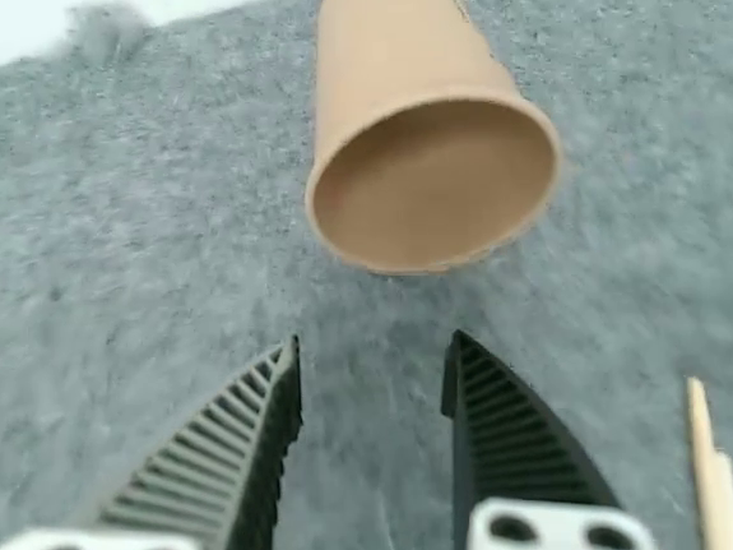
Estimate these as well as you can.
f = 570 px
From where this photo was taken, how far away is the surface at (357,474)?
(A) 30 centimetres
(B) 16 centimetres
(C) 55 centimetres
(B)

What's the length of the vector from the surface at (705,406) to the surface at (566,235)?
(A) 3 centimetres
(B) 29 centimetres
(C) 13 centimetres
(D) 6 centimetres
(D)

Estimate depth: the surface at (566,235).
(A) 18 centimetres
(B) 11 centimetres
(A)

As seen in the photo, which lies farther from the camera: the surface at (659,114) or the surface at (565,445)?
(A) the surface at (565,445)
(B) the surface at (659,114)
(B)

